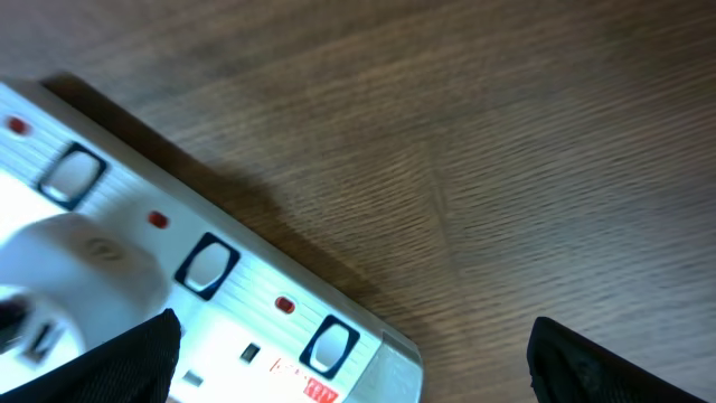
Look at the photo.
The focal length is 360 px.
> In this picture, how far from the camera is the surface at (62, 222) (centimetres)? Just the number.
10.5
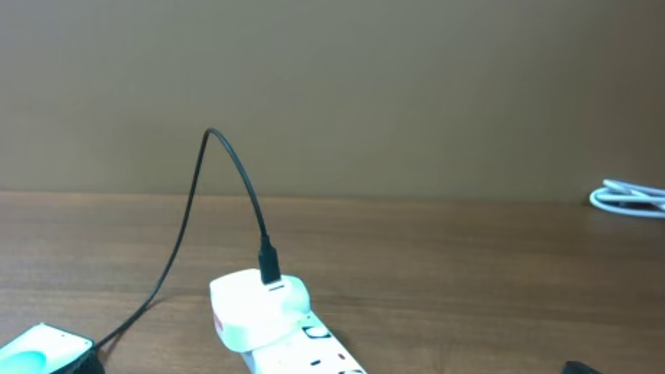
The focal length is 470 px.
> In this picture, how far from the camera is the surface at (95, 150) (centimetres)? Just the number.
64.5
